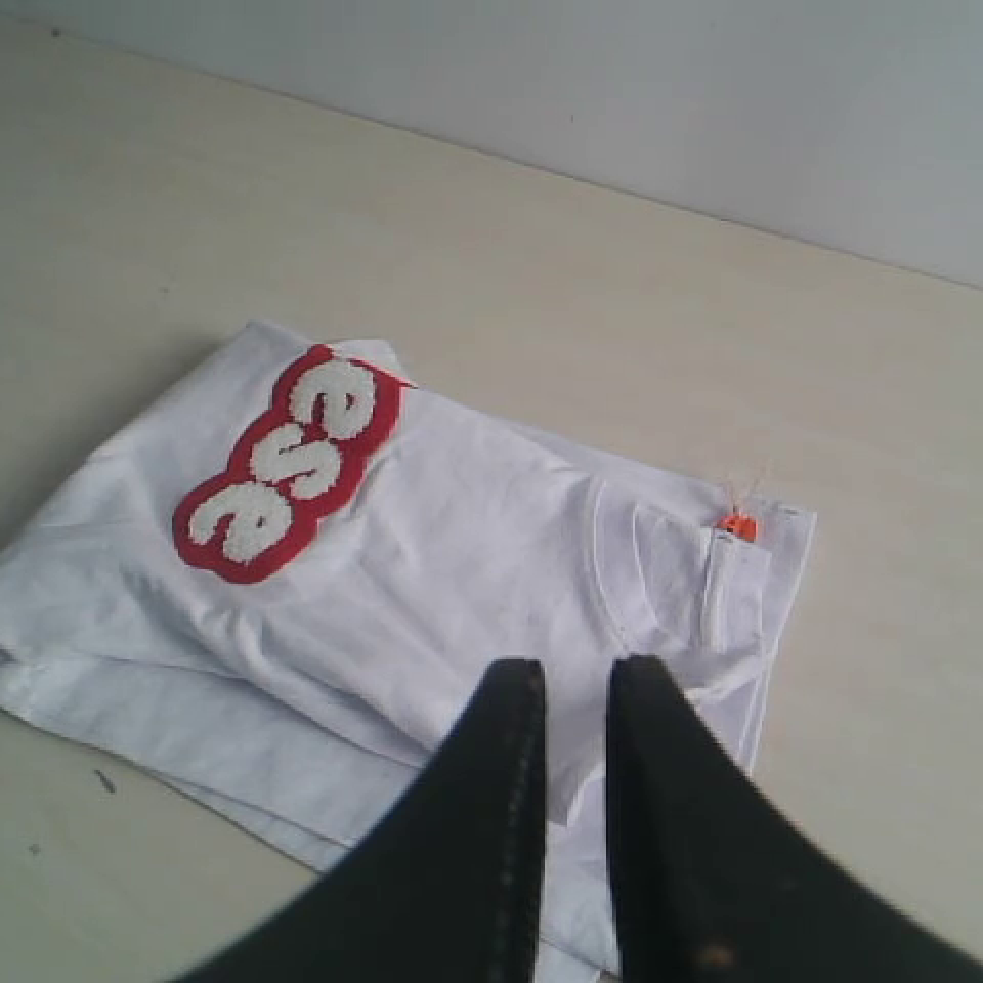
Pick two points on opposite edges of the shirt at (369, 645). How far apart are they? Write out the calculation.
True size: about 20.6 cm
Edges: (270, 844), (486, 416)
Apparent size = sqrt((486 - 270)^2 + (844 - 416)^2) = 479 px
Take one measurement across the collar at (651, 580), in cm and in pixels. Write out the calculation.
True size: about 7.8 cm
Edges: (592, 556), (760, 626)
Apparent size = sqrt((760 - 592)^2 + (626 - 556)^2) = 182 px
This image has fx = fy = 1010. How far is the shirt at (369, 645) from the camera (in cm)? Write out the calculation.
Depth = focal length * true size / apparent size = 1010 * 20.6 / 479 = 43.4 cm
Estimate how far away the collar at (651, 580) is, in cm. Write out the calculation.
Depth = focal length * true size / apparent size = 1010 * 7.8 / 182 = 43.3 cm
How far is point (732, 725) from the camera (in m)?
0.406
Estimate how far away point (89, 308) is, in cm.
59.7
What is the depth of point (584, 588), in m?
0.438
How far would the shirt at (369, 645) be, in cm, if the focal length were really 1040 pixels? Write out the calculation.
Depth = focal length * true size / apparent size = 1040 * 20.6 / 479 = 44.7 cm
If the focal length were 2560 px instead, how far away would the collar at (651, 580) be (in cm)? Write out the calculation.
Depth = focal length * true size / apparent size = 2560 * 7.8 / 182 = 109.7 cm
